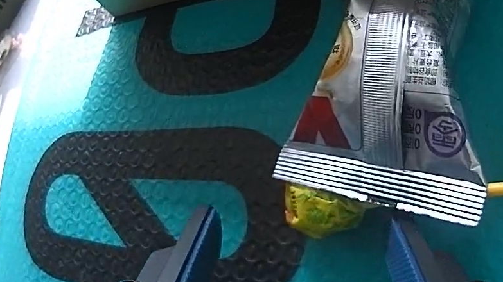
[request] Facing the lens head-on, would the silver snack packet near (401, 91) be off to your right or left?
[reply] left
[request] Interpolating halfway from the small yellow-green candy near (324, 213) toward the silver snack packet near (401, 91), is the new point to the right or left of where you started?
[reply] right
